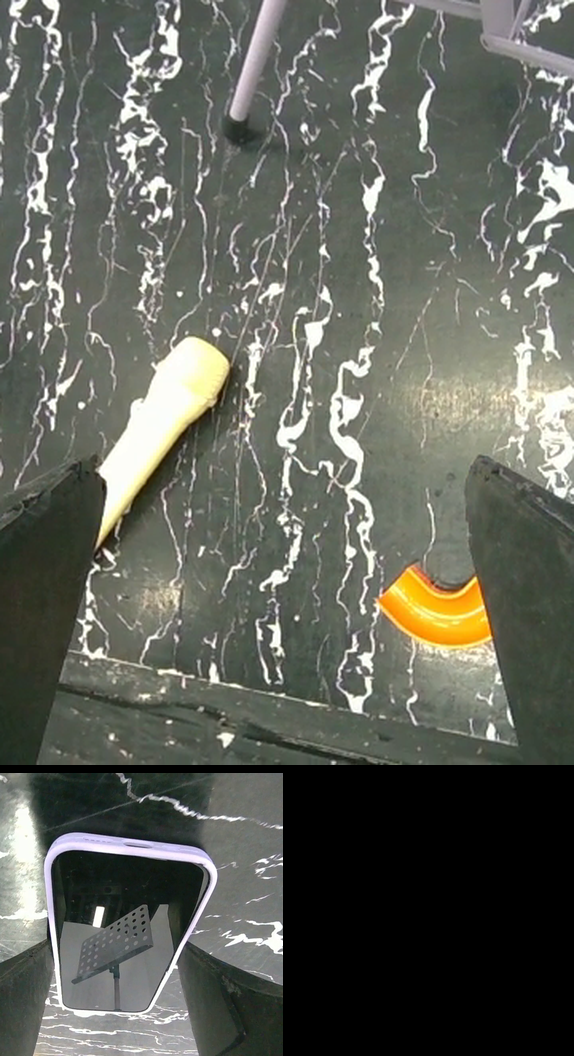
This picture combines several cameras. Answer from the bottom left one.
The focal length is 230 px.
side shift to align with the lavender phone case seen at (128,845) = right 0.6 cm
